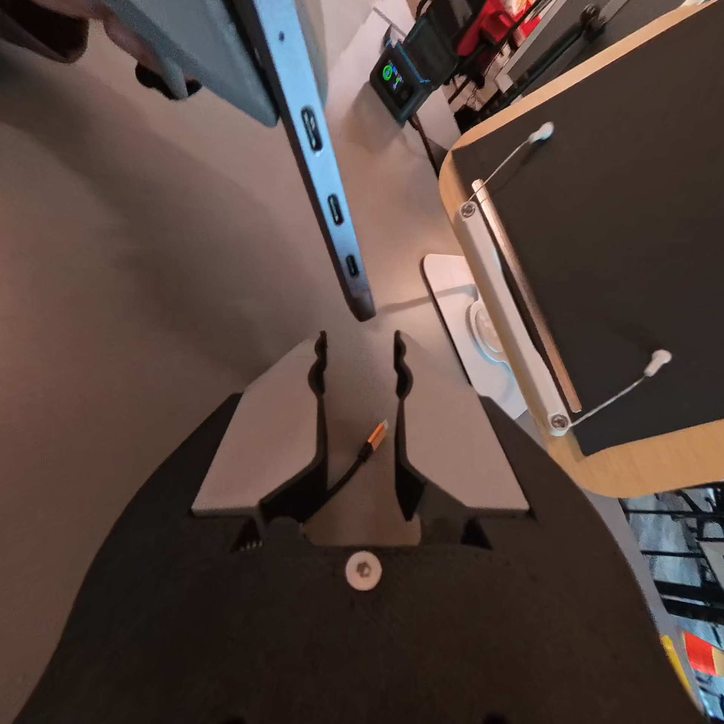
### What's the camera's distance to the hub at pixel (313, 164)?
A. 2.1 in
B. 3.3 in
B

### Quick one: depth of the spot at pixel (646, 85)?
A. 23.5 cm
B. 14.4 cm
A

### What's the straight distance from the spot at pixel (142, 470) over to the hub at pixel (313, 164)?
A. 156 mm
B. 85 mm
A

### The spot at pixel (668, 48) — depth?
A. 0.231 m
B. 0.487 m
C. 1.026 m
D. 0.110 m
A

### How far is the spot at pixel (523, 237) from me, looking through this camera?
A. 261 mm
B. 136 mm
A

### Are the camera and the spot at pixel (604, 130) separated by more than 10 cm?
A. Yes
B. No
A

